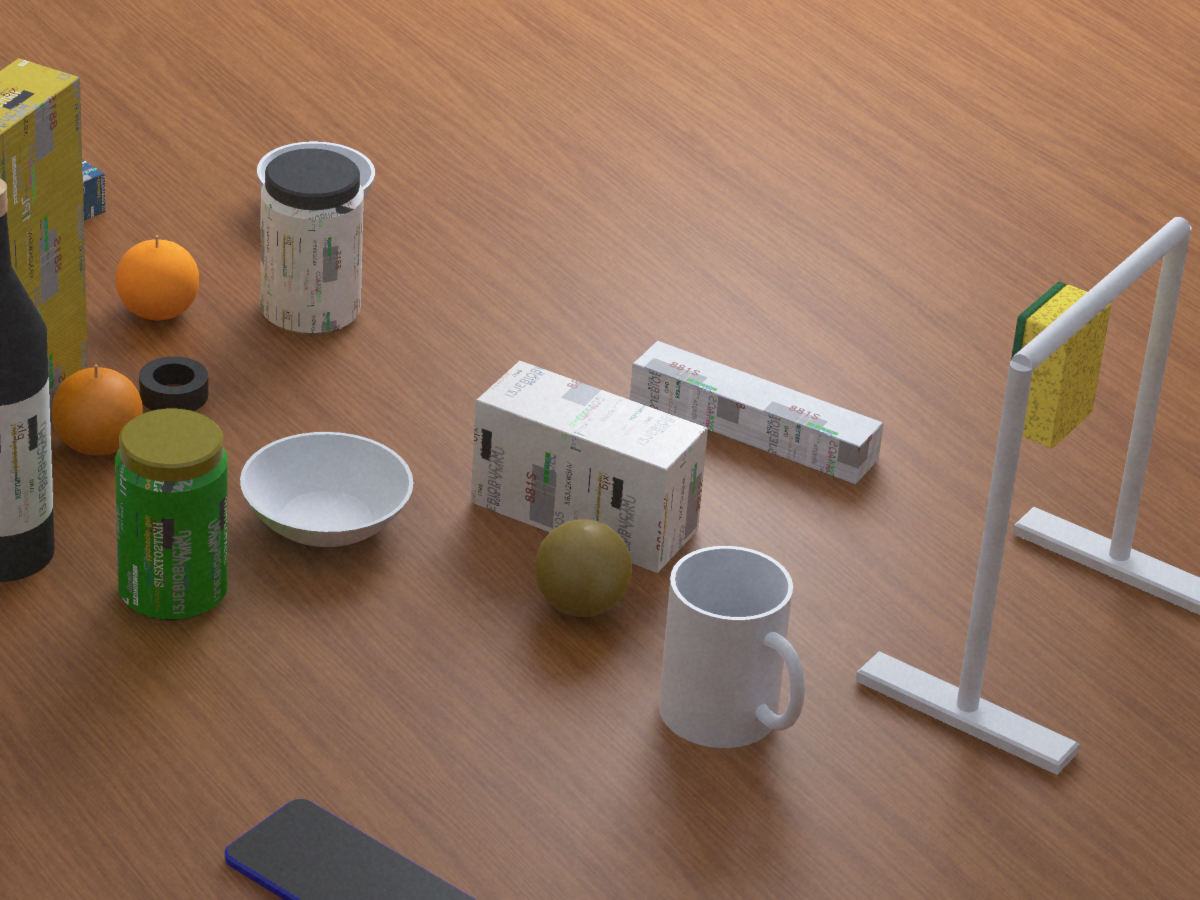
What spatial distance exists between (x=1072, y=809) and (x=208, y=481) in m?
0.625

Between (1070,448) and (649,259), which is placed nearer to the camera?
(1070,448)

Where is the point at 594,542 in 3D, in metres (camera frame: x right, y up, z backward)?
(-0.004, -0.065, -2.369)

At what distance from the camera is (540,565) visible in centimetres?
238.0

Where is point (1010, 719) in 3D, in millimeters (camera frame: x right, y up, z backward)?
(281, -185, -2323)

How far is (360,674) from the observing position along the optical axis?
2338mm

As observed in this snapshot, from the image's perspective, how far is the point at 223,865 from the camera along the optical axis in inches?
85.41

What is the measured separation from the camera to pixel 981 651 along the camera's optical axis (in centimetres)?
229.7

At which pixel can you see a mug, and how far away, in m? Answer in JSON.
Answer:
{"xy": [728, 648], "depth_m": 2.249}

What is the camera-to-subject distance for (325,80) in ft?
9.942

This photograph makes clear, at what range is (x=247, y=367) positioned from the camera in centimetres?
264.3

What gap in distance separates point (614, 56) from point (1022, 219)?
1.417 ft

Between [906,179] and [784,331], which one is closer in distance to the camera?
[784,331]

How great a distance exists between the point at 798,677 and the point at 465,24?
1078mm

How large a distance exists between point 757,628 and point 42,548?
20.75 inches

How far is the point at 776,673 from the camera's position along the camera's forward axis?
7.495 ft

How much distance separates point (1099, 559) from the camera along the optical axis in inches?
97.81

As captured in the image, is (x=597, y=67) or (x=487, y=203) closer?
(x=487, y=203)

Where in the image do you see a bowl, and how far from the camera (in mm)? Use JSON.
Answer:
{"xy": [326, 487], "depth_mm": 2508}
